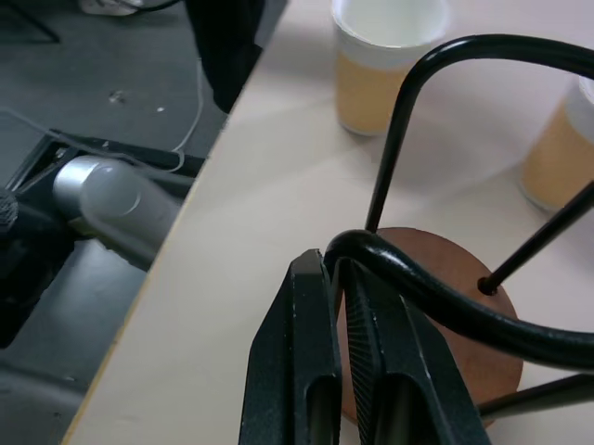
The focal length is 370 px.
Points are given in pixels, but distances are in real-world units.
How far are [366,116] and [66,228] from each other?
1.075ft

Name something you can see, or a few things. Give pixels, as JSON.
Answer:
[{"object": "wire", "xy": [408, 279]}]

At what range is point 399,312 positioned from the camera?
0.069m

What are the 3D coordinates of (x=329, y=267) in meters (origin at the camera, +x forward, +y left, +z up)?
(0.089, -0.009, -0.011)

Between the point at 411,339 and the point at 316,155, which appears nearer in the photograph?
the point at 411,339

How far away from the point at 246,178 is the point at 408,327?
0.731 ft

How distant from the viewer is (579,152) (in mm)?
212

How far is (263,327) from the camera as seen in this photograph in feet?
0.231

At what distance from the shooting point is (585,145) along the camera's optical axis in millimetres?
207

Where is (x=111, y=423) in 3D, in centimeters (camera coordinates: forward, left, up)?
(19.7, 9.7, -10.9)

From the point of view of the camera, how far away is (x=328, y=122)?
0.992 feet

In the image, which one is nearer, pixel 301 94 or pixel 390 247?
pixel 390 247

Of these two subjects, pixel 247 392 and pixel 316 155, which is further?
pixel 316 155

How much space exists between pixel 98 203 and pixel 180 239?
196mm

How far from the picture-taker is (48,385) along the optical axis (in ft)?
1.139

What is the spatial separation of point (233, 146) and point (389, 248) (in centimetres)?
23.6

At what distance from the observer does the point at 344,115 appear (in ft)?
0.928

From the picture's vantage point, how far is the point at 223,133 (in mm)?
299
